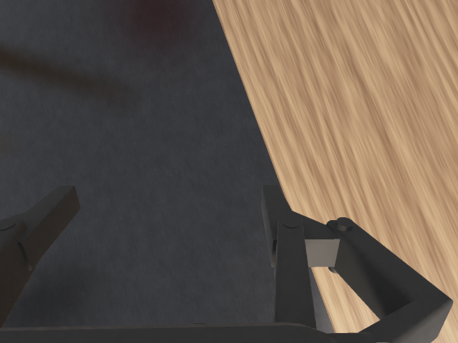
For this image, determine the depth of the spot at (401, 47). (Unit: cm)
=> approx. 24.9 cm
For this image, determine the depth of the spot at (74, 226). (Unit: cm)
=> approx. 133.3 cm
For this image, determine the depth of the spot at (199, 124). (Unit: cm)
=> approx. 106.5 cm
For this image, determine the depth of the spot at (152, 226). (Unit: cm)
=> approx. 115.6 cm
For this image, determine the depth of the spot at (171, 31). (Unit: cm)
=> approx. 111.1 cm
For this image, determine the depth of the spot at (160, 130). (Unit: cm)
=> approx. 113.5 cm
